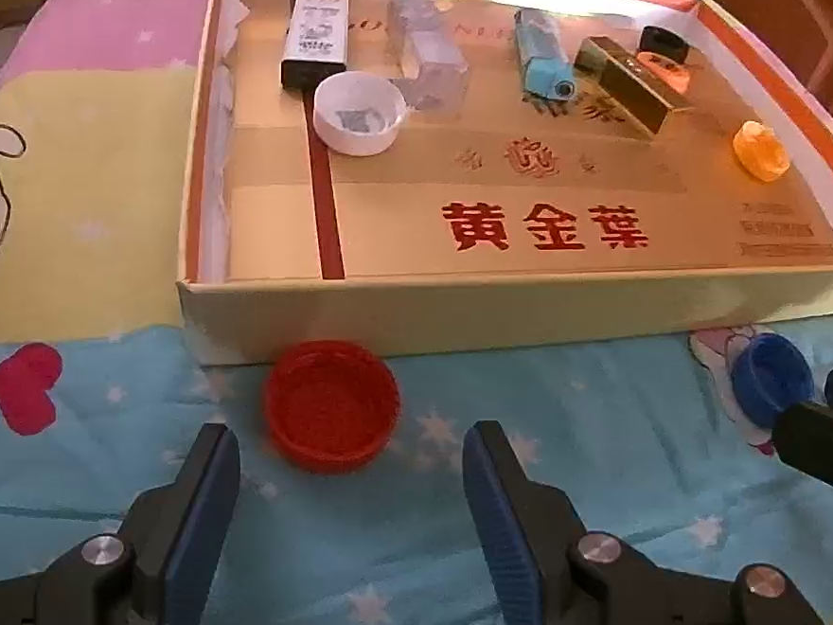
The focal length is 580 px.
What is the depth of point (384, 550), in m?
0.118
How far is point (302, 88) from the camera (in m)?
0.210
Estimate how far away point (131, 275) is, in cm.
15.3
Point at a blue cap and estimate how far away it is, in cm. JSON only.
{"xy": [773, 379], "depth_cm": 15.2}
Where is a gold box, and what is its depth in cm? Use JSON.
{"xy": [631, 85], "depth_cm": 22.1}
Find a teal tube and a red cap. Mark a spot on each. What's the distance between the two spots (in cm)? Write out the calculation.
Teal tube: at (541, 66), depth ≈ 22.1 cm
Red cap: at (330, 404), depth ≈ 13.4 cm
Difference in the image plane ≈ 14.5 cm
Depth difference = 22.1 - 13.4 = 8.7 cm
Total distance = √(difference in the image plane² + depth difference²) = √(14.5² + 8.7²) = 16.9 cm
